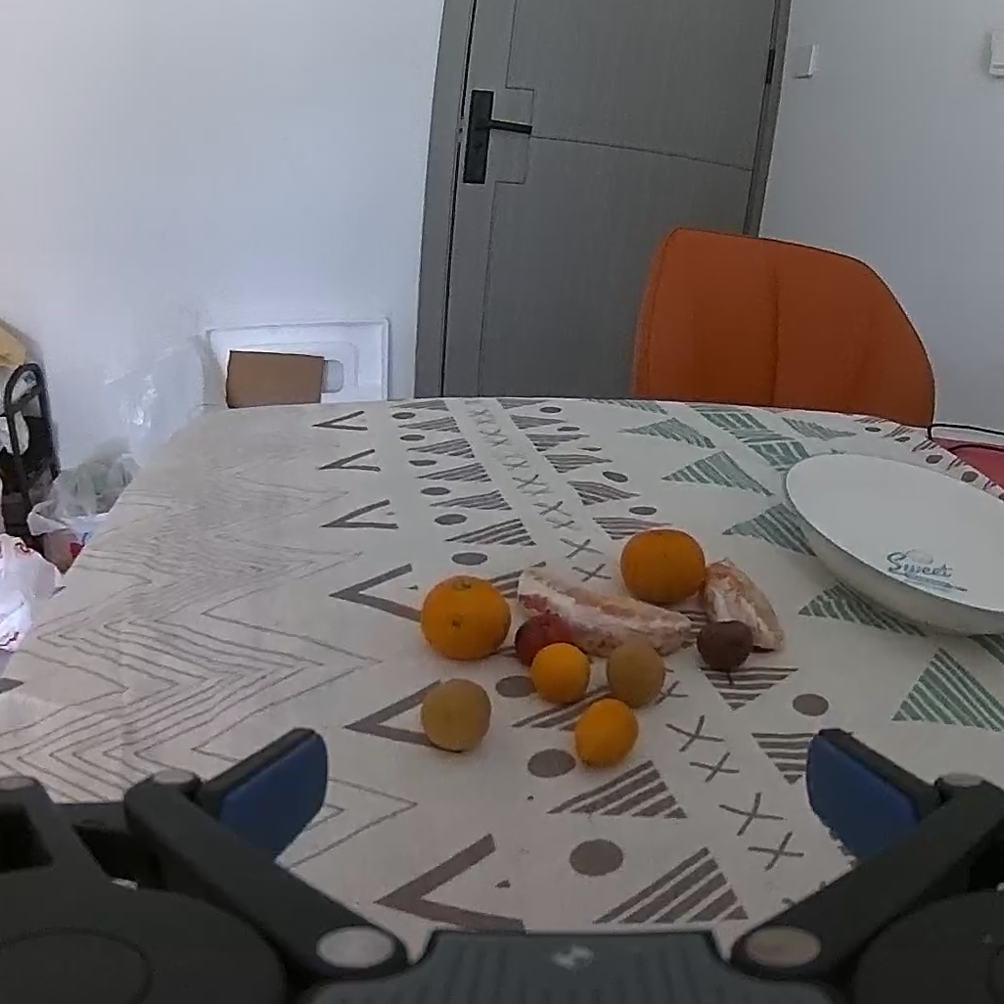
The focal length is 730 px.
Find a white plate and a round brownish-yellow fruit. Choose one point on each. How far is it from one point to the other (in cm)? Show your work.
White plate: pixel (923, 542), depth ≈ 45.6 cm
Round brownish-yellow fruit: pixel (456, 710), depth ≈ 26.1 cm
Gap in the image plane ≈ 29.0 cm
Depth gap = 45.6 − 26.1 = 19.5 cm
Straight-line distance = √(gap in the image plane² + depth gap²) = √(29.0² + 19.5²) = 34.9 cm
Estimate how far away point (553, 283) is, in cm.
171.2
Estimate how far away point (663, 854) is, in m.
0.233
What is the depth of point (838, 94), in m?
1.351
